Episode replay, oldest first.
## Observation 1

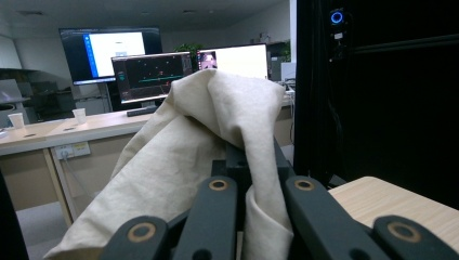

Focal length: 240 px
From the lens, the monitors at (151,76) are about 191 centimetres away.
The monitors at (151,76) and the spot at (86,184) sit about 94 centimetres from each other.
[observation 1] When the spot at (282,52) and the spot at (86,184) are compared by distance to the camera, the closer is the spot at (86,184).
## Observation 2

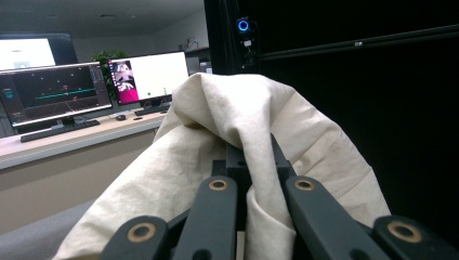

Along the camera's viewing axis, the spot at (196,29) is 578 centimetres out.
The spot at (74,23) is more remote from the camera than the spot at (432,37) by 431 centimetres.
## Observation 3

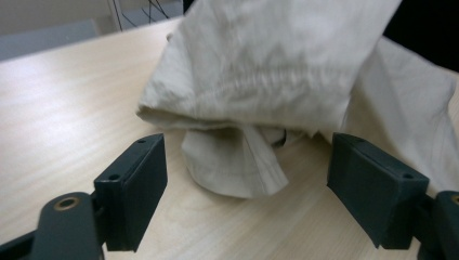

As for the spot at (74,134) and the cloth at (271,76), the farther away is the spot at (74,134).
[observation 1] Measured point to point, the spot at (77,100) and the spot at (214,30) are 394 centimetres apart.
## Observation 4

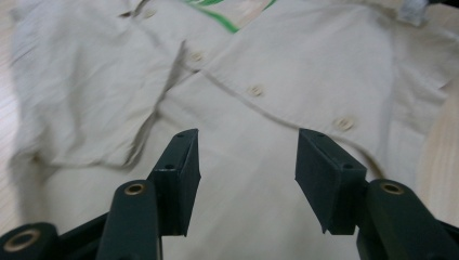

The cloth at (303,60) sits 23 centimetres from the camera.
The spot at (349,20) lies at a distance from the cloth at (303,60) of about 8 centimetres.
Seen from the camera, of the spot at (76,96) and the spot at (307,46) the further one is the spot at (307,46).
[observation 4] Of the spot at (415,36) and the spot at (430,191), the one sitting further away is the spot at (415,36).
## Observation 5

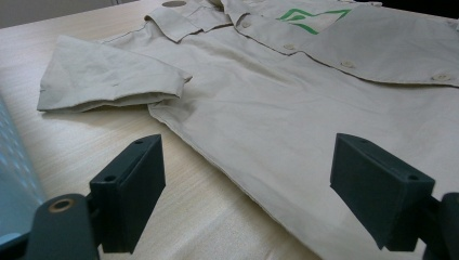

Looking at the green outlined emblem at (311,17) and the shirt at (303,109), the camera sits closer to the shirt.
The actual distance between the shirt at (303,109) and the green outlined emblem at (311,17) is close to 26 centimetres.
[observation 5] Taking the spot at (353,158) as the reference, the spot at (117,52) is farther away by 14 centimetres.
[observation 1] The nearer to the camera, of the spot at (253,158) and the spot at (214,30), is the spot at (253,158).
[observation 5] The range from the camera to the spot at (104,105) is 21 centimetres.
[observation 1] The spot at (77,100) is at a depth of 482 centimetres.
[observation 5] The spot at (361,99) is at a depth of 22 centimetres.
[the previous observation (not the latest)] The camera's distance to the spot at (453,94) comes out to 22 centimetres.
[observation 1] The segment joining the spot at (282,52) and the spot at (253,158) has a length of 596 centimetres.
